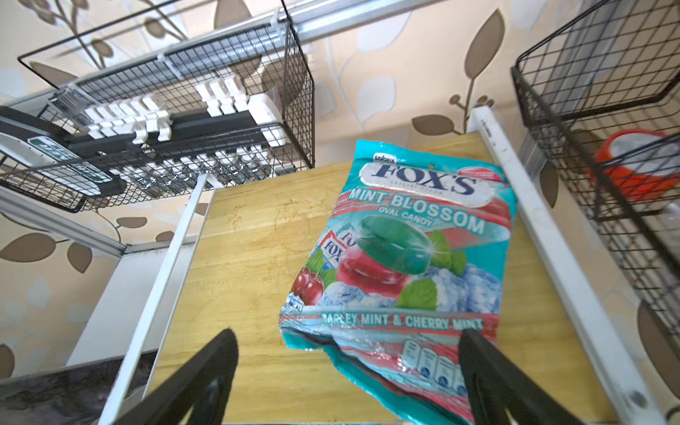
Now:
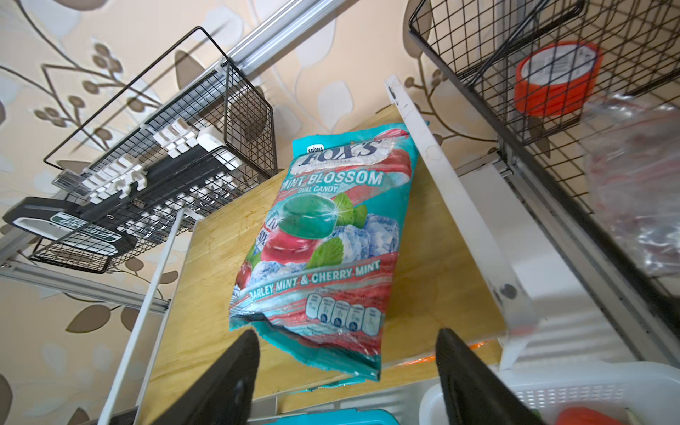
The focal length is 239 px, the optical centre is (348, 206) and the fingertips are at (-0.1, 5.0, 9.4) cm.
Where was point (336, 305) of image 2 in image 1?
[440, 361]
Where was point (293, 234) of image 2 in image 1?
[378, 261]
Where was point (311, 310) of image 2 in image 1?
[409, 358]
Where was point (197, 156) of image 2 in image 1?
[242, 122]
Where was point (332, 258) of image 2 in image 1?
[425, 301]
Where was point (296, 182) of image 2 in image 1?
[373, 196]
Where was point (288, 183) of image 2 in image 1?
[361, 193]
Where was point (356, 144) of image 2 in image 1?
[443, 173]
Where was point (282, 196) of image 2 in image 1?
[355, 207]
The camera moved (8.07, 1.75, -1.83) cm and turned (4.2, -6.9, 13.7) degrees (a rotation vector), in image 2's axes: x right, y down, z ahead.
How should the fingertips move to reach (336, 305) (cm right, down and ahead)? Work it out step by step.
Same point in image 1: (440, 361)
Lens distortion: small
Without the rotation = (440, 361) rotated by (-4.2, 6.9, -13.7) degrees = (522, 365)
Parallax in x = 522 - 336 = 186 px
Pixels from centre = 522 - 348 = 174 px
Depth = (focal length × move right - pixels from centre × move ahead) / parallax = (239 × 8.07 - 174 × (-1.83)) / 186 = (1928.73 - (-318.42)) / 186 = 2247.15 / 186 = 12.1 cm
Right of the camera ≈ -0.6 cm
Down from the camera ≈ 4.7 cm
Offset = (right, down, depth) - fingertips = (-0.6, 4.7, 12.1) - (-0.1, 5.0, 9.4) = (-0.5, -0.3, 2.7) cm
Between the fingers? no
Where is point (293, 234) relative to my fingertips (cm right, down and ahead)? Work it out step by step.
Same point in image 1: (378, 261)
Lens distortion: small
Without the rotation = (378, 261) rotated by (-4.2, 6.9, -13.7) degrees = (423, 269)
Parallax in x = 423 - 293 = 130 px
Pixels from centre = 423 - 348 = 75 px
Depth = (focal length × move right - pixels from centre × move ahead) / parallax = (239 × 8.07 - 75 × (-1.83)) / 130 = (1928.73 - (-137.25)) / 130 = 2065.98 / 130 = 15.9 cm
Right of the camera = (x - centre x) × depth / focal length = (293 - 348) × 15.9 / 239 = -3.7 cm
Down from the camera = (y - centre y) × depth / focal length = (234 - 206) × 15.9 / 239 = 1.9 cm
Offset = (right, down, depth) - fingertips = (-3.7, 1.9, 15.9) - (-0.1, 5.0, 9.4) = (-3.6, -3.1, 6.5) cm
Between the fingers? no
